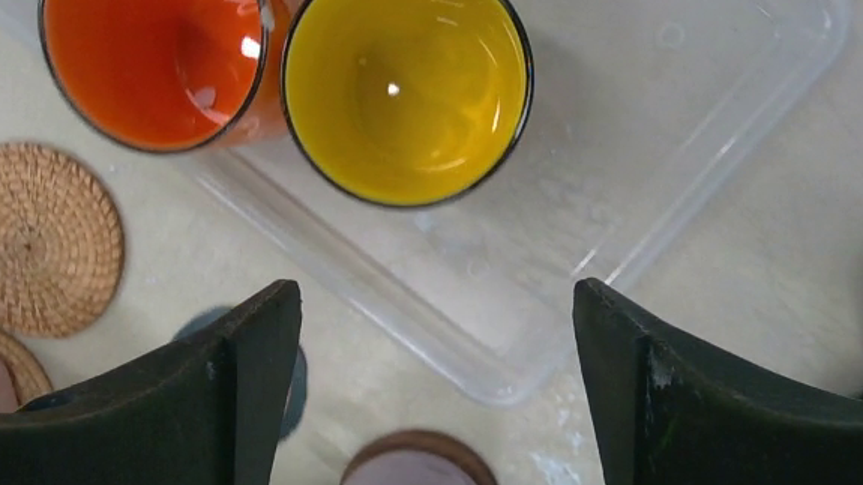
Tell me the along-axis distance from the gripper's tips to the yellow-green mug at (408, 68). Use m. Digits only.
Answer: 0.152
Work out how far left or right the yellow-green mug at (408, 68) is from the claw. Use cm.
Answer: 1.4 to the left
